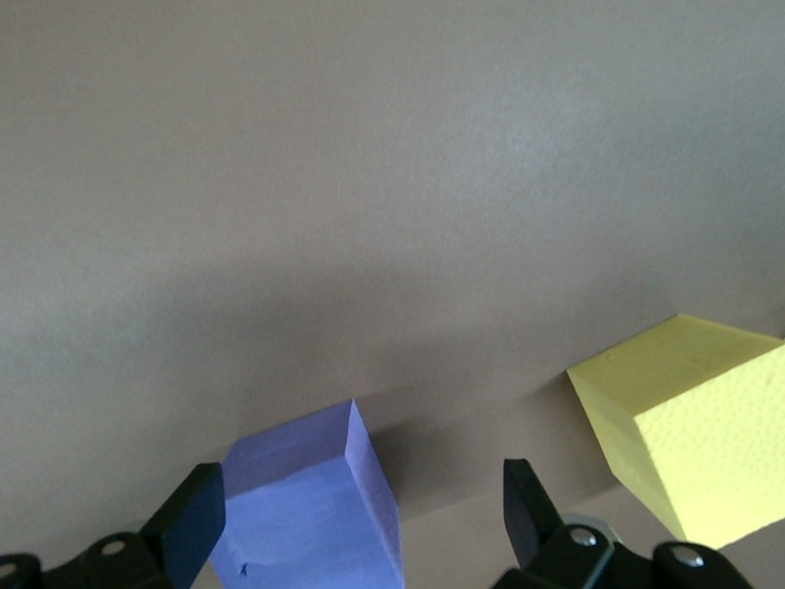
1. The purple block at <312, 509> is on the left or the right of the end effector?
For the purple block at <312, 509>, it's left.
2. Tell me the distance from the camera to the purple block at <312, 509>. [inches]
6.6 inches.
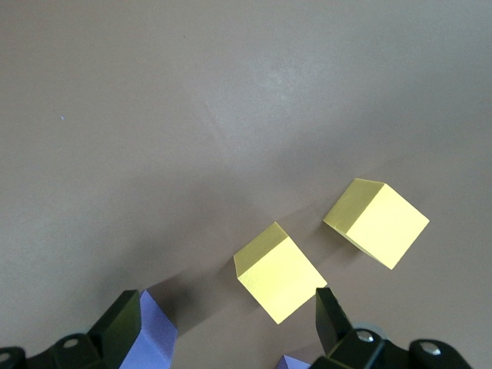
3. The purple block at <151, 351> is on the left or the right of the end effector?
For the purple block at <151, 351>, it's left.
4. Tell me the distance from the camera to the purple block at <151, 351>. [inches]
10.6 inches.
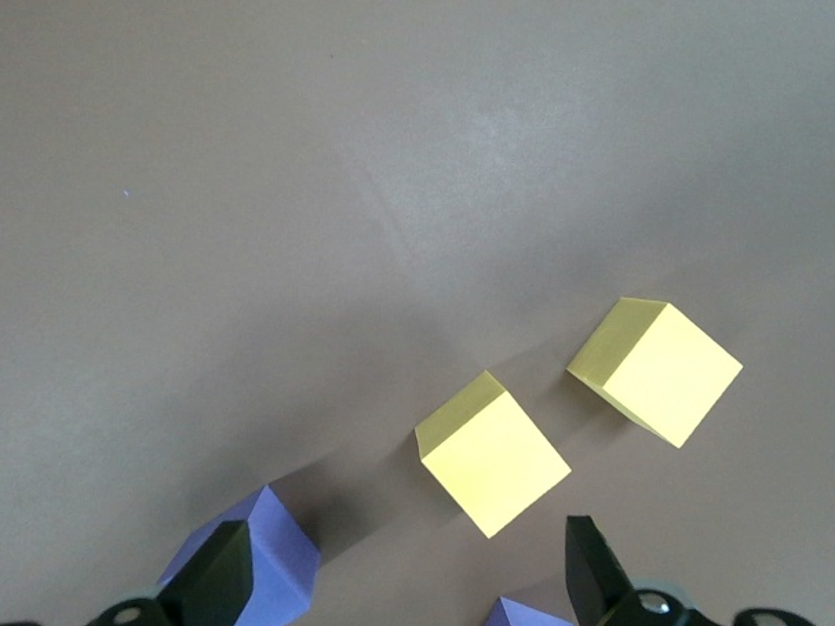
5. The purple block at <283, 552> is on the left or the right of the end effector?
For the purple block at <283, 552>, it's left.
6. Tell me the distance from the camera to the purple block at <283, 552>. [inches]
12.0 inches.
